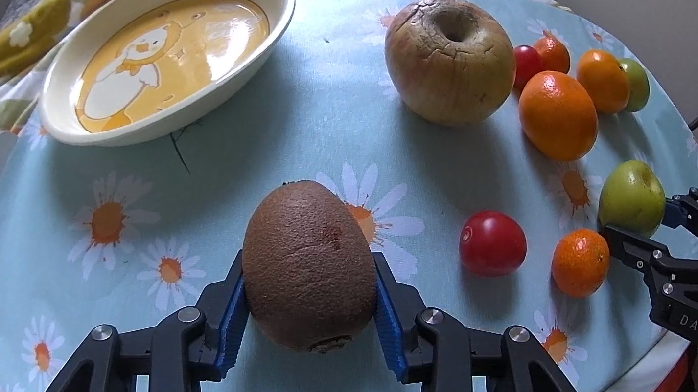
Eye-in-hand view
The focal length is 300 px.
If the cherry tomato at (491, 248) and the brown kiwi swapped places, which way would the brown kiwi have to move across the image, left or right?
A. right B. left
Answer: A.
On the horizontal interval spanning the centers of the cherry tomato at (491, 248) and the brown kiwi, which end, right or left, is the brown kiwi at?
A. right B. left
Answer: B.
